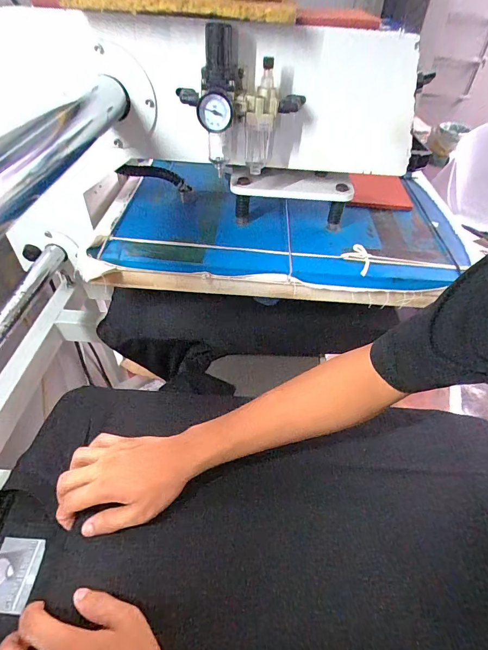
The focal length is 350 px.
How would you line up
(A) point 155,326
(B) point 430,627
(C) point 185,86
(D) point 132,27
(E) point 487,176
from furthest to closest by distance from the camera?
1. (E) point 487,176
2. (A) point 155,326
3. (C) point 185,86
4. (D) point 132,27
5. (B) point 430,627

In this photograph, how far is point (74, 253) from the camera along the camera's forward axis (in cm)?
64.4

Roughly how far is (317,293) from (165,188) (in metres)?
0.318

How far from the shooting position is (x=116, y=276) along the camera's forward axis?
511mm

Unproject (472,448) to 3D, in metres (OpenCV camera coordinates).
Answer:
(0.288, 0.156, 0.442)

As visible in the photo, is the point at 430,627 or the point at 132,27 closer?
the point at 430,627

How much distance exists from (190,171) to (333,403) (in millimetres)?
426

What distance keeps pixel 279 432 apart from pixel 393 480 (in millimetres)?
164

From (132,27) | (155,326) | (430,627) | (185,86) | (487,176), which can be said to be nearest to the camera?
(430,627)

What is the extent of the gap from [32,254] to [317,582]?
2.163ft

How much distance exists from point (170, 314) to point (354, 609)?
1.503 feet

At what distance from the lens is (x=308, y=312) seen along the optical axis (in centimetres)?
61.5

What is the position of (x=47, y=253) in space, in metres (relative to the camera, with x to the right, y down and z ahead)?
(-0.355, -0.130, 0.631)

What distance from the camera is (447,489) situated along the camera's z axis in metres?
0.411

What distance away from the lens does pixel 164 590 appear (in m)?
0.346

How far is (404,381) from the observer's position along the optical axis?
0.351 m

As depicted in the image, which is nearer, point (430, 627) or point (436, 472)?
point (430, 627)

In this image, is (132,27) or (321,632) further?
(132,27)

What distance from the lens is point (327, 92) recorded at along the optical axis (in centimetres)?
49.3

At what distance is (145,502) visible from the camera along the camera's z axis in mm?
350

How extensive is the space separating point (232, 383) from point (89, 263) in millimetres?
313

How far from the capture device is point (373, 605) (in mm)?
353

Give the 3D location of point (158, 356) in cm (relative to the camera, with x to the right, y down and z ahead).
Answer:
(-15.3, 5.6, 63.2)
